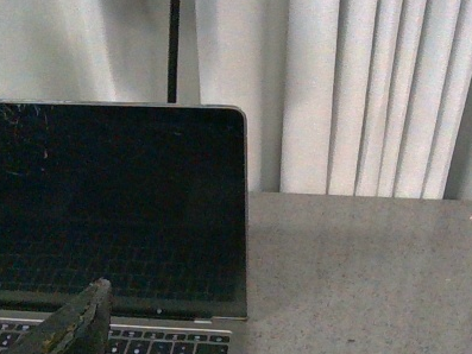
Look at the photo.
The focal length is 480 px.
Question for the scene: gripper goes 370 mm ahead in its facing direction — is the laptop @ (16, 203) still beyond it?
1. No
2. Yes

1

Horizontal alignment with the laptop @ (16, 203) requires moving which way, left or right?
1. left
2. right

1

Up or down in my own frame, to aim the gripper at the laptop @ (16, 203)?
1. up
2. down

2

